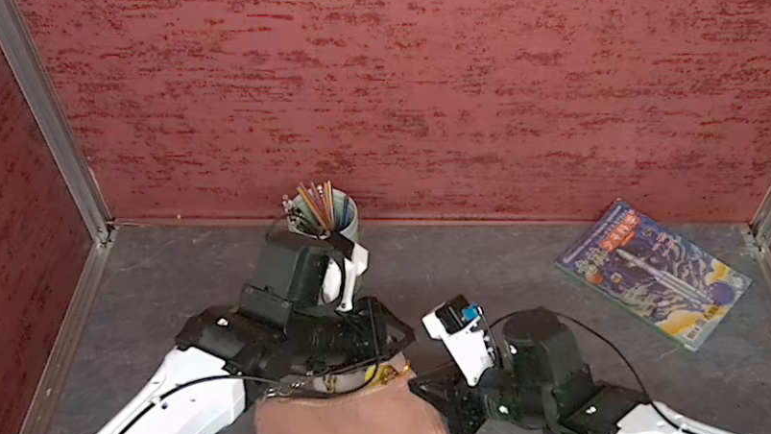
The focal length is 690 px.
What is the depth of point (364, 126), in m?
1.112
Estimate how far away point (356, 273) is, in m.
0.754
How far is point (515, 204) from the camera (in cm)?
124.8
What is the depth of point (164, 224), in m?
1.235
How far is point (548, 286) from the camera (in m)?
1.153
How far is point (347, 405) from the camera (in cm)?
87.1
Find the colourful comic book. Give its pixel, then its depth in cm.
(622, 253), 118.6 cm
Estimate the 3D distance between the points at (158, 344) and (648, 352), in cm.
75.5
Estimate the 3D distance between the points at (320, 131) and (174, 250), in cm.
33.3
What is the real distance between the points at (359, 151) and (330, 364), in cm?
54.8
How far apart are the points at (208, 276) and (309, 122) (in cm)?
30.5
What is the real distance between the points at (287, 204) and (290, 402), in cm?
29.2
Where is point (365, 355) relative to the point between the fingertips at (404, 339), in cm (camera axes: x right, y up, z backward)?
-4.0, -0.9, 9.8
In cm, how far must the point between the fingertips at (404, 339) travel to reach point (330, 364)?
12.8
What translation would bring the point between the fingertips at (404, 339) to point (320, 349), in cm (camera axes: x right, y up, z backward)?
-8.2, -0.1, 12.5
